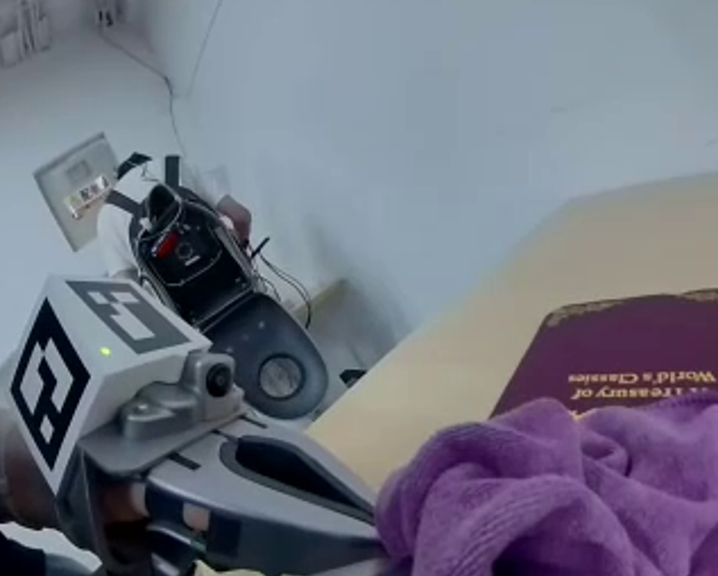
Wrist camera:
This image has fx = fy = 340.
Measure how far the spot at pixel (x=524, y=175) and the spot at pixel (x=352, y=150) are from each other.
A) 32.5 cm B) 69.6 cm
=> B)
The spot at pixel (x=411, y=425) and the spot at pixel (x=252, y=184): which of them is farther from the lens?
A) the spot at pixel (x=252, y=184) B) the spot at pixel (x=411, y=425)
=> A)
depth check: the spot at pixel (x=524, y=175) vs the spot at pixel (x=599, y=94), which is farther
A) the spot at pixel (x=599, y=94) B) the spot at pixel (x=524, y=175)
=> B)
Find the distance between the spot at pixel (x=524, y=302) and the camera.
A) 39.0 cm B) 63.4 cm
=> A)
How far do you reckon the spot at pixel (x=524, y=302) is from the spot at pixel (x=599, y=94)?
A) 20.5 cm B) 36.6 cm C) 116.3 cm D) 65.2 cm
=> D)
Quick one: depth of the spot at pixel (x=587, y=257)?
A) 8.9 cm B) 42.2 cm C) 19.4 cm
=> B)
